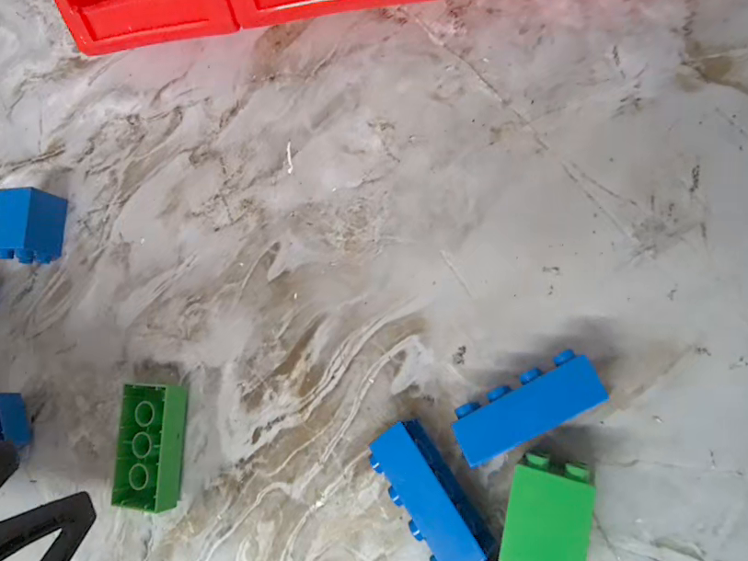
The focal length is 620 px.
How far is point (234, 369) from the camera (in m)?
0.355
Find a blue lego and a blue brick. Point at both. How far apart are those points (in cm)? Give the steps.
Blue lego: at (500, 423), depth ≈ 26.4 cm
Blue brick: at (28, 212), depth ≈ 39.8 cm
Difference across the image ≈ 28.0 cm
Depth difference = 39.8 − 26.4 = 13.4 cm
Total distance = √(difference across the image² + depth difference²) = √(28.0² + 13.4²) = 31.0 cm
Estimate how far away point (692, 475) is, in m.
0.260
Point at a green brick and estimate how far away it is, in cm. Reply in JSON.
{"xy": [548, 520], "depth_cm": 25.0}
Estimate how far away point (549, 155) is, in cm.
30.5
